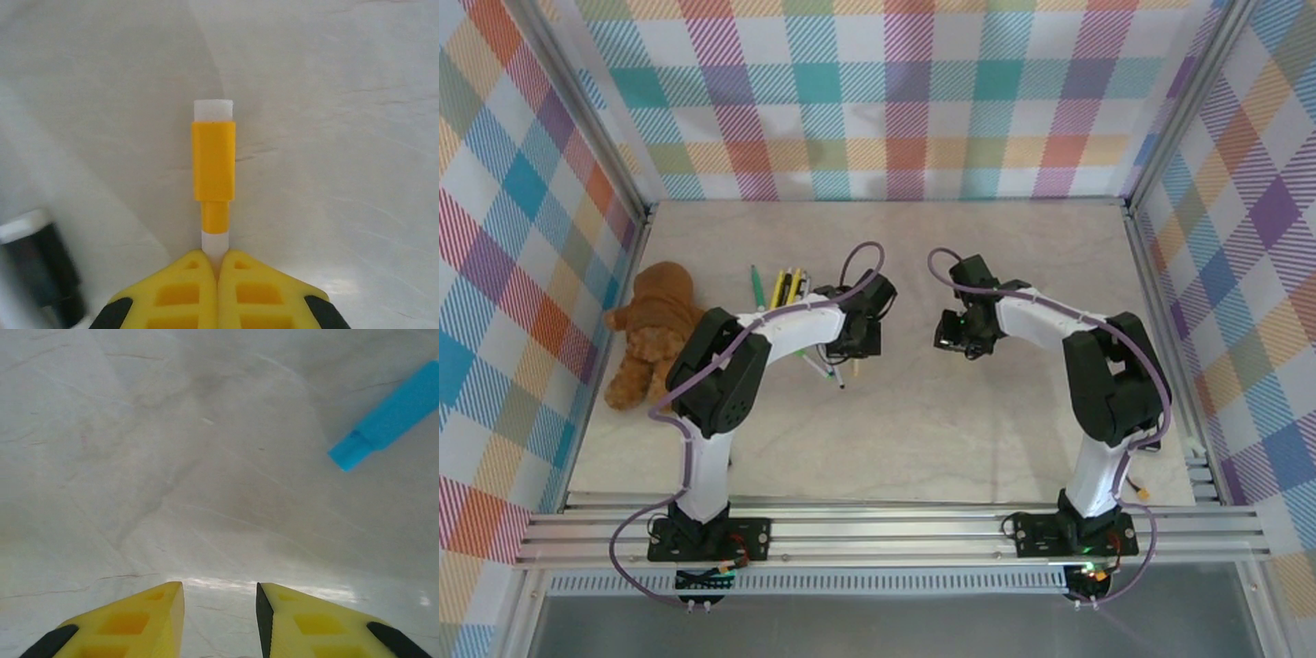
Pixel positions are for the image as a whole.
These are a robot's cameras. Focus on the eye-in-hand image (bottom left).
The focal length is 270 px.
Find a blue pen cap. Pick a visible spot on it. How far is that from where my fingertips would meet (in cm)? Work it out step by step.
Where the fingertips would meet: at (220, 595), depth ≈ 9.3 cm
Blue pen cap: at (390, 415), depth ≈ 7.5 cm
Forward = object depth - fingertip depth = 7.5 - 9.3 = -1.8 cm
Right of the fingertips ≈ 4.7 cm
Down from the fingertips ≈ -5.7 cm
Distance = √(forward² + right² + down²) = √((-1.8)² + 4.7² + (-5.7)²) = 7.6 cm
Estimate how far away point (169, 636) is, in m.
0.07
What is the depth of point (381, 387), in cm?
8.4
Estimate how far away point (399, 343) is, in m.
0.08
